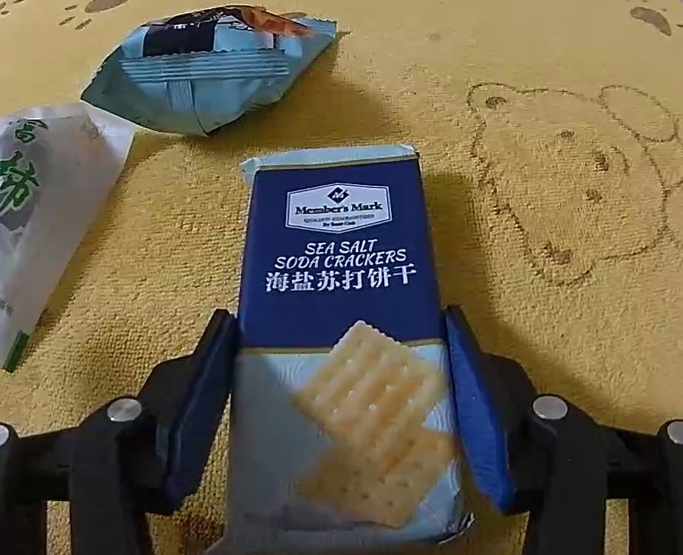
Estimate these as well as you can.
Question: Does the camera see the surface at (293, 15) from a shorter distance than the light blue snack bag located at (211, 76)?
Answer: no

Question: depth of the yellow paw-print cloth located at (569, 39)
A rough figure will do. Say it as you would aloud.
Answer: twenty centimetres

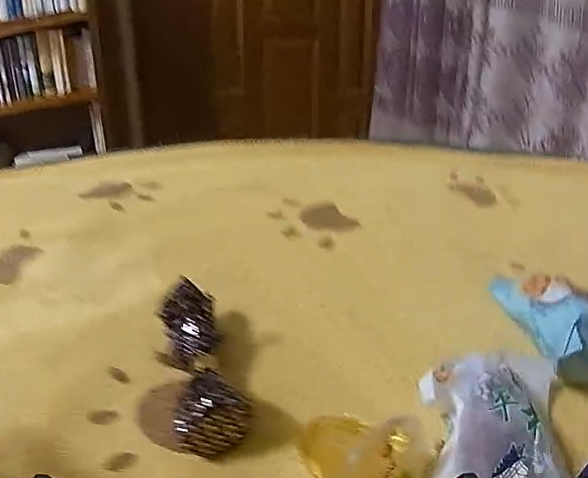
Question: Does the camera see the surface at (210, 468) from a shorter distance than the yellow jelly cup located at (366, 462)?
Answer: no

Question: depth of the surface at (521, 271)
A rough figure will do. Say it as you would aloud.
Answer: thirty-three centimetres

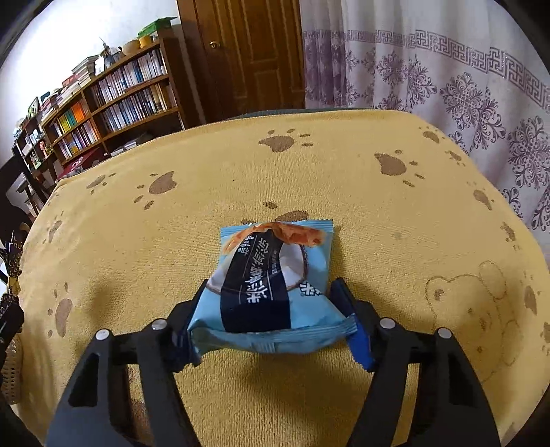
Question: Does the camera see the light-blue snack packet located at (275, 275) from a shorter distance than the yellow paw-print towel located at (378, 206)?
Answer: yes

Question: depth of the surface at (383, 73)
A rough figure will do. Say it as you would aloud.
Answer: fifty centimetres

